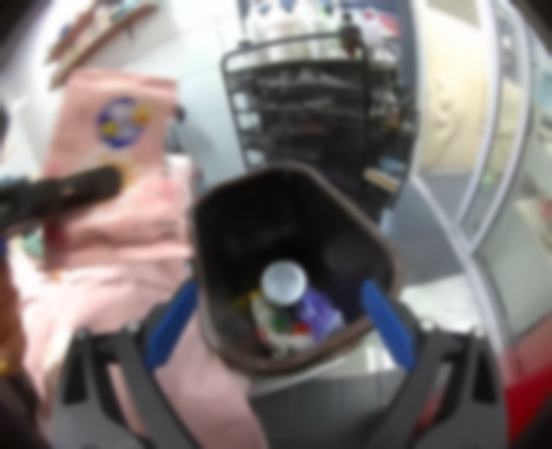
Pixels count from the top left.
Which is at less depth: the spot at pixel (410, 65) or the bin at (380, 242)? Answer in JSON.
{"value": "bin at (380, 242)"}

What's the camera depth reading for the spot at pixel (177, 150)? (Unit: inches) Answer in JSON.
{"value_in": 49.5}

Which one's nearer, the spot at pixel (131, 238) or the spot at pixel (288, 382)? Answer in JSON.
{"value": "spot at pixel (131, 238)"}

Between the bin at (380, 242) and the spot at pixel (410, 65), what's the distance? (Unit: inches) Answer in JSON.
{"value_in": 53.3}

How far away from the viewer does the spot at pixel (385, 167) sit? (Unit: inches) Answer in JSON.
{"value_in": 23.0}

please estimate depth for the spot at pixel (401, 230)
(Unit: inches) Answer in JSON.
{"value_in": 39.7}

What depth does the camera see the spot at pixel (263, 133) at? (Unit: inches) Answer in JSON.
{"value_in": 26.1}

